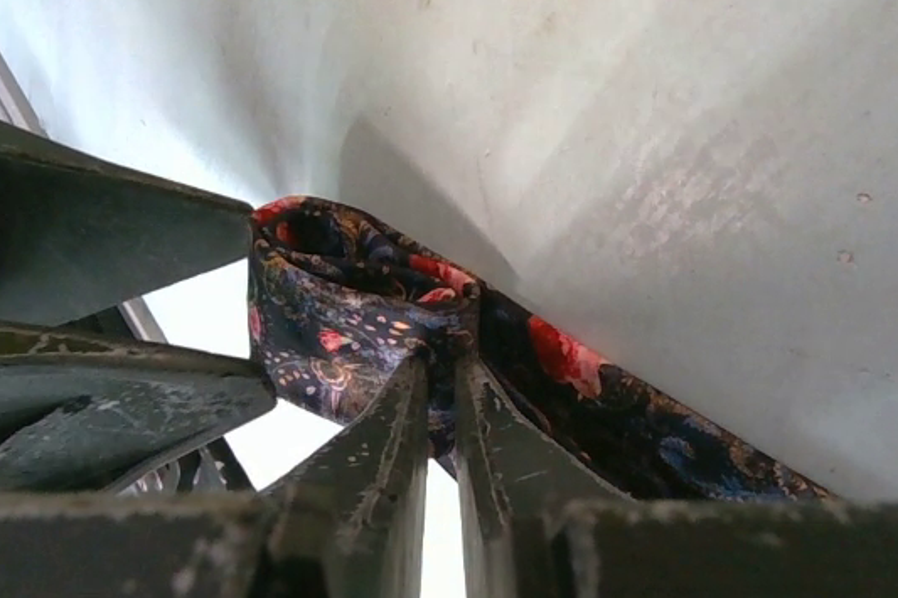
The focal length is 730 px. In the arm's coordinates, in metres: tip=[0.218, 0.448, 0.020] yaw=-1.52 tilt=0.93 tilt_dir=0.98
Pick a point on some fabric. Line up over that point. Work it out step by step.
Fabric: at (359, 302)
Going straight down, the gripper lands at: (479, 351)
Error right in the picture ≈ -0.009 m
Error up in the picture ≈ 0.016 m
Picture right, in the arm's axes = (cos(yaw), sin(yaw)) = (cos(-1.52), sin(-1.52)) = (0.051, -0.999)
Picture up, in the arm's axes = (-sin(yaw), cos(yaw)) = (0.999, 0.051)
Move = error right × picture right + error up × picture up = -0.009 × (0.051, -0.999) + 0.016 × (0.999, 0.051) = (0.016, 0.010) m
New position = tip + move = (0.218, 0.448) + (0.016, 0.010) = (0.234, 0.458) m
Distance to move = √(0.016² + 0.010²) = 0.019 m
Lined up before moving (within 0.02 m)? 0.019 < 0.02, so yes
